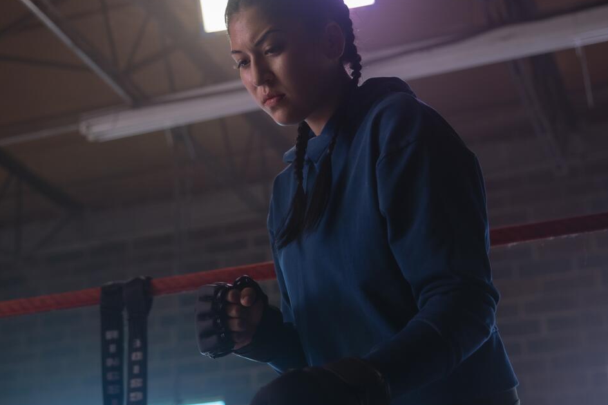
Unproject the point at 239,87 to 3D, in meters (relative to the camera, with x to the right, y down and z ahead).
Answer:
(-0.36, -0.64, 4.41)

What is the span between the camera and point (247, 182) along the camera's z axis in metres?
6.81

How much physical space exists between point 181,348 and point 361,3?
3595mm

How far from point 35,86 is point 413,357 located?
520 cm

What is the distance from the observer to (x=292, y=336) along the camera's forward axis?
990 millimetres

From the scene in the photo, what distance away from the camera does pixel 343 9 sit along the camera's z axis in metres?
0.94

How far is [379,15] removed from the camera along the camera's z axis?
4635mm

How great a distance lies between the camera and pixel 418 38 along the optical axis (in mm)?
4964

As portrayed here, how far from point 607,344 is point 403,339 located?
16.9 feet

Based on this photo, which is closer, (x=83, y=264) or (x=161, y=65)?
(x=161, y=65)

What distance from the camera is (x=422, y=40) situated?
13.9ft

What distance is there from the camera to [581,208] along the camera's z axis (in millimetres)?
5726

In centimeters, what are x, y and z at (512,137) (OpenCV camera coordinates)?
(159, -50, 602)

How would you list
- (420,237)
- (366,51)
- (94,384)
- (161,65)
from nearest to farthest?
(420,237)
(366,51)
(161,65)
(94,384)

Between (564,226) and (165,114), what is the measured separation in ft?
11.2

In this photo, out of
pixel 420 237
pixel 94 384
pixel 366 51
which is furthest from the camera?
pixel 94 384

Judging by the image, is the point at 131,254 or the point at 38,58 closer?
the point at 38,58

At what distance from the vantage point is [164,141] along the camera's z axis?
6156mm

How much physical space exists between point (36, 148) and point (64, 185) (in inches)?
28.1

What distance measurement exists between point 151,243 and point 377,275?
6458mm

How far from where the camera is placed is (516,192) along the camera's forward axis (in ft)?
19.4

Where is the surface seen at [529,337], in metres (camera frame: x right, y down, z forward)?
(1.58, 0.95, 5.56)

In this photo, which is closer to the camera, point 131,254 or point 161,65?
point 161,65
